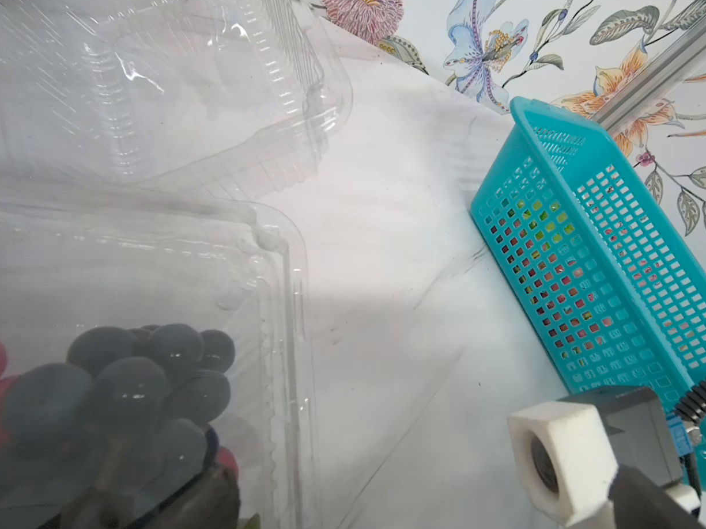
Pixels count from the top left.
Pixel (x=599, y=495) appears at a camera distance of 9.7 cm.
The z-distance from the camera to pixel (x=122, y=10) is 28.8 cm.
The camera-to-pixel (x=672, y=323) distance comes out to 41.5 cm.
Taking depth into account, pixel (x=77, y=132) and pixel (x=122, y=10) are 10.8 cm apart.
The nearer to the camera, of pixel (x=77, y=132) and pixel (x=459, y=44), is pixel (x=77, y=132).
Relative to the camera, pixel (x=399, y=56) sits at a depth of 48.5 cm.
